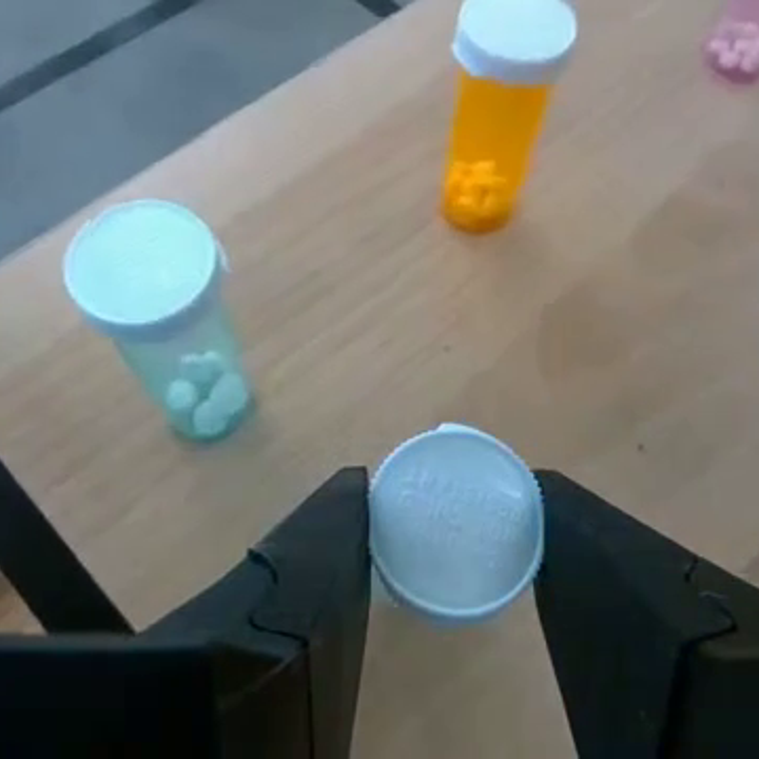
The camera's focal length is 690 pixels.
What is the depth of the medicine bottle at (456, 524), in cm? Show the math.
Real size ≈ 2.7 cm
Edges: (456, 424), (456, 618)
Size in the image = 618 − 424 = 194 px
Depth = focal length × real size ÷ size in the image = 690 × 2.7 ÷ 194 = 9.6 cm
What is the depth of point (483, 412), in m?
0.176
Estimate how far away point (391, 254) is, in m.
0.196
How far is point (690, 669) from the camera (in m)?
0.060
